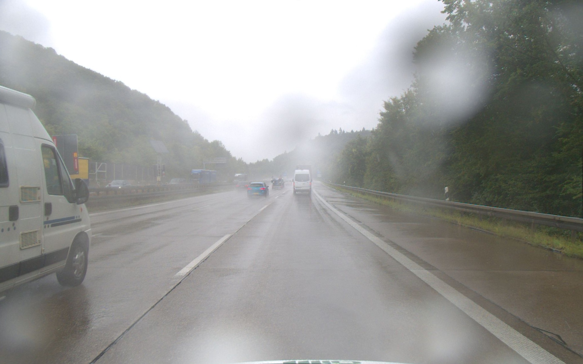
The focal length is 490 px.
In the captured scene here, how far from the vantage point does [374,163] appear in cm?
6427

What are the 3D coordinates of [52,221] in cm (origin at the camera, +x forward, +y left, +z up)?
(609, 303, -50)

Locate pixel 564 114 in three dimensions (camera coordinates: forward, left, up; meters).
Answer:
(20.02, -10.97, 2.52)

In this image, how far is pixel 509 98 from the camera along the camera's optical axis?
21329mm

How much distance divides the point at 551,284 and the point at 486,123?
24.1 metres

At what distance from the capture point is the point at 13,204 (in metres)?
5.27

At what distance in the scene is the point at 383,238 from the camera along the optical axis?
12994 mm

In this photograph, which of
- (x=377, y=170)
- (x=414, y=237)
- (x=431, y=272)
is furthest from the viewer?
(x=377, y=170)

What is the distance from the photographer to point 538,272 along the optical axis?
26.5ft

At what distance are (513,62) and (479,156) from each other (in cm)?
541

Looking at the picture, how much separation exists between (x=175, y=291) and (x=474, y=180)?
895 inches

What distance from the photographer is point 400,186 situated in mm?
45615

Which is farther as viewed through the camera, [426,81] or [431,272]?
[426,81]

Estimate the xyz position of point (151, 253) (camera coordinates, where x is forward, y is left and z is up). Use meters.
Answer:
(9.83, 2.89, -1.42)

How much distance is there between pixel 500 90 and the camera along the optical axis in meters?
21.8

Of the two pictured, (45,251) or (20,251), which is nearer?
(20,251)

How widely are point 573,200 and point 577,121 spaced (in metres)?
3.04

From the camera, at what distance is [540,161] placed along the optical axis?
20.2 meters

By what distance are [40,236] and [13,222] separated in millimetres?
631

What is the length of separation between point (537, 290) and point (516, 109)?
16.1 metres

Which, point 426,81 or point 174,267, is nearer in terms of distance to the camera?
point 174,267

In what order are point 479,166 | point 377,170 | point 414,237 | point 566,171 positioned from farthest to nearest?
point 377,170, point 479,166, point 566,171, point 414,237

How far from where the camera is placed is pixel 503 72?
2344cm
